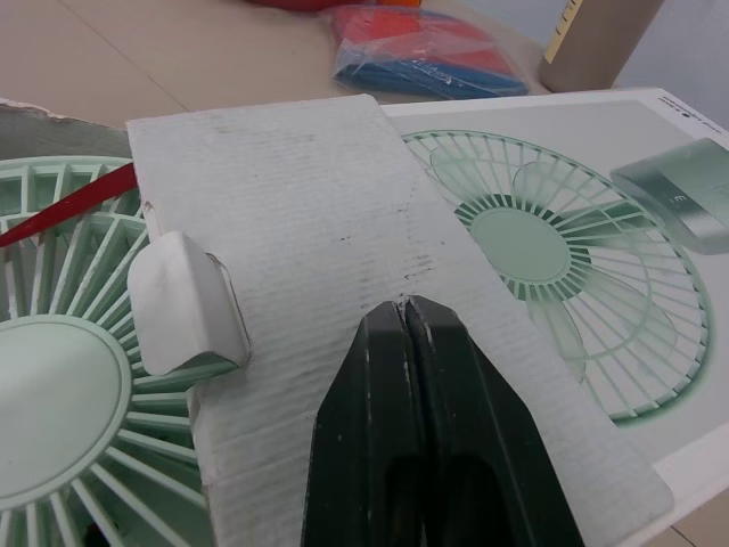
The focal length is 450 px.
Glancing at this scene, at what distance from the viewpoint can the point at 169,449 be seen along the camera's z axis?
0.080 m

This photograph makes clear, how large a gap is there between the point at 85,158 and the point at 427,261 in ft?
0.314

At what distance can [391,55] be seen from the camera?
1.069 ft

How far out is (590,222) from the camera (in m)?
0.141

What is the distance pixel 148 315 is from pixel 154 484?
0.031 metres

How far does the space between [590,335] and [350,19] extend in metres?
0.348

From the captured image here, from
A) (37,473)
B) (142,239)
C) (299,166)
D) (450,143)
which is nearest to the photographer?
(37,473)

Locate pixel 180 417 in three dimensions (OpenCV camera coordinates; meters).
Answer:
(-0.035, 0.027, 0.084)

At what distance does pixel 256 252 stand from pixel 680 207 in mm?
145

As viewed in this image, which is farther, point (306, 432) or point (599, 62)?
point (599, 62)

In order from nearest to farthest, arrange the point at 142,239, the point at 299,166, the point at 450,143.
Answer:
the point at 142,239
the point at 299,166
the point at 450,143

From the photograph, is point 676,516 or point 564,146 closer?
point 676,516

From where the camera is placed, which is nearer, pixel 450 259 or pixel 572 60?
pixel 450 259

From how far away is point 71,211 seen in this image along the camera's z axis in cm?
10.7

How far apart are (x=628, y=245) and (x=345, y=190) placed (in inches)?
3.46

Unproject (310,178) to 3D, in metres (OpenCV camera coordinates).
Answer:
(-0.016, -0.027, 0.129)

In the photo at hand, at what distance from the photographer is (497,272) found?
0.120 metres

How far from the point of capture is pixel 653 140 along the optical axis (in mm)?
184

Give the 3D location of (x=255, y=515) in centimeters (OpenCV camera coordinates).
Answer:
(-1.8, 4.0, 7.3)

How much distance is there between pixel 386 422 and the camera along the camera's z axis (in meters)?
0.063

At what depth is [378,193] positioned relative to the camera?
0.423 feet

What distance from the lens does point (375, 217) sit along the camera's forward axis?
123 mm
